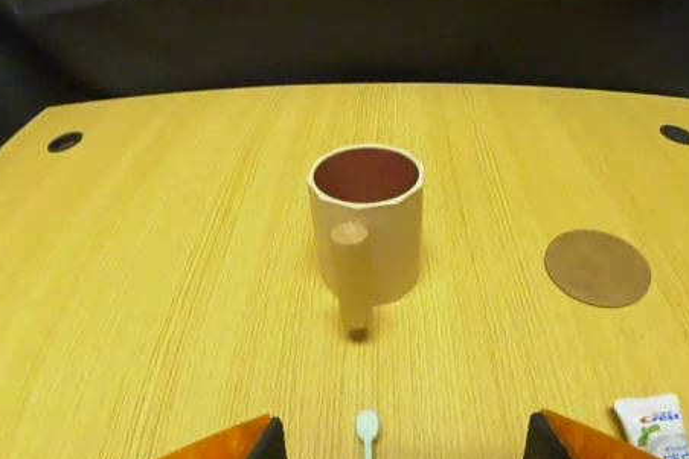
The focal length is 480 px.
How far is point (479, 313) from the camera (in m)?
0.307
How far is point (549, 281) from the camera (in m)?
0.330
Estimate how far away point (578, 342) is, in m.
0.288
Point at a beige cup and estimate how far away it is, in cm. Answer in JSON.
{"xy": [363, 180], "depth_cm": 31.9}
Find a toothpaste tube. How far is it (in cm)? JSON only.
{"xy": [648, 414], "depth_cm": 22.8}
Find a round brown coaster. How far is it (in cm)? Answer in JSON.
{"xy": [601, 272], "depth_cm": 33.6}
